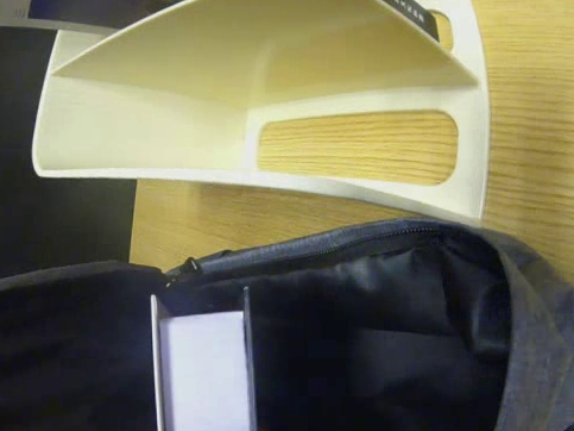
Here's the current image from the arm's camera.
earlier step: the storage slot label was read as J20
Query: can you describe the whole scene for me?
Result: a cream plastic holder with an oblong cutout sits on a light wood-grain surface, with something dark partly visible at its top edge. below it is an open dark fabric bag with a zipper and a black lining. a pale rectangular piece with thin raised sides shows at the bottom, in front of the bag.
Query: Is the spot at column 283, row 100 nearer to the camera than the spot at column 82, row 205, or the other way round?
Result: In this photo, of the spot at column 82, row 205 and the spot at column 283, row 100, the one closer to the camera is the spot at column 283, row 100.
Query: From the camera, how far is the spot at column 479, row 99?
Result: The estimated depth of the spot at column 479, row 99 from the camera is 18.2 cm.
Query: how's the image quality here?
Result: a bit soft and grainy, with dark shadows
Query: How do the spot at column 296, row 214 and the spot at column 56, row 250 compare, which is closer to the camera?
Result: Between the spot at column 296, row 214 and the spot at column 56, row 250, the one that comes first in depth is the spot at column 296, row 214.
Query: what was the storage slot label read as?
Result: the storage slot label was read as J20.
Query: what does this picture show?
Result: it shows a cream plastic holder and an open dark zippered bag on a light wood surface.
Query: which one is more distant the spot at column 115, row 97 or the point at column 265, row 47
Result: As for the spot at column 115, row 97 and the point at column 265, row 47, the farther away is the spot at column 115, row 97.
